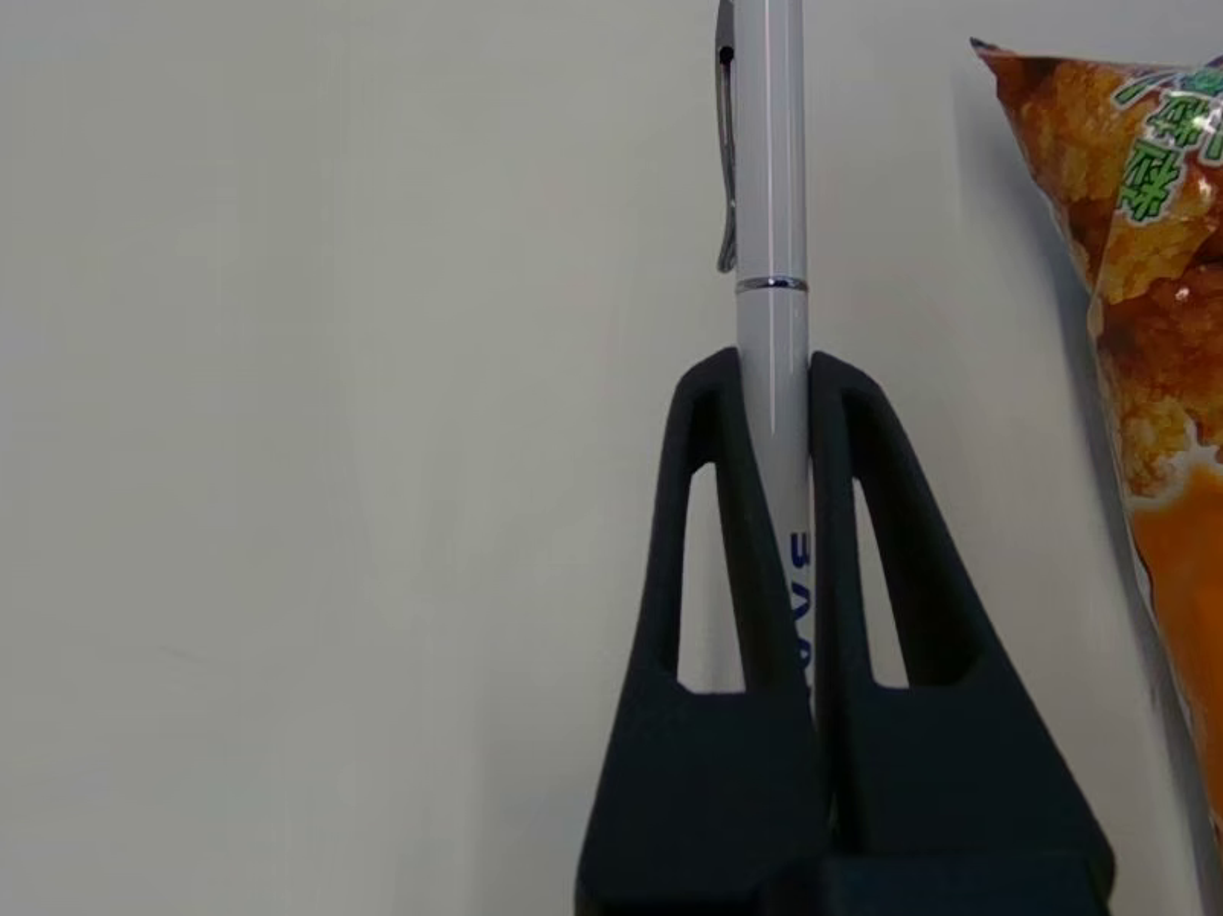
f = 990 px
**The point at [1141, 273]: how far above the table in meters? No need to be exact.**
approx. 0.04 metres

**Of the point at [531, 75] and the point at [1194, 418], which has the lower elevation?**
the point at [531, 75]

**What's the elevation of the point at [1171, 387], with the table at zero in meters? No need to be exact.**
approx. 0.03 metres

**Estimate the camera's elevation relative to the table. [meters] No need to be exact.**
approx. 0.18 metres

